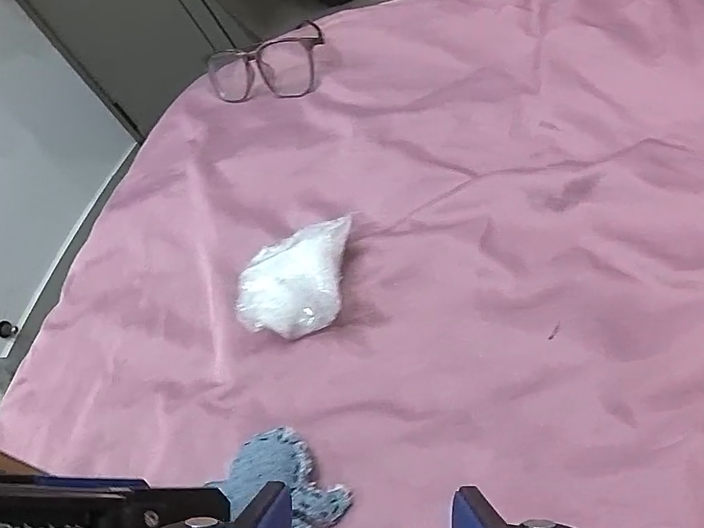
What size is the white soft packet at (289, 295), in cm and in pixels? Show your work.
Physical span ≈ 5.9 cm
Endpoints: (284, 338), (297, 231)
Span in the image = sqrt((297 - 284)^2 + (338 - 231)^2) = 108 px
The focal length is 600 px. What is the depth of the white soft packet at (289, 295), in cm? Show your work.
Distance = focal length * physical span / span in the image = 600 * 5.9 / 108 = 32.8 cm
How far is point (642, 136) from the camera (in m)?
0.282
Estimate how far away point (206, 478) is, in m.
0.299
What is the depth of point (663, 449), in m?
0.201
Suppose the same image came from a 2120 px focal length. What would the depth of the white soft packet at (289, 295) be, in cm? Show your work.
Distance = focal length * physical span / span in the image = 2120 * 5.9 / 108 = 115.8 cm
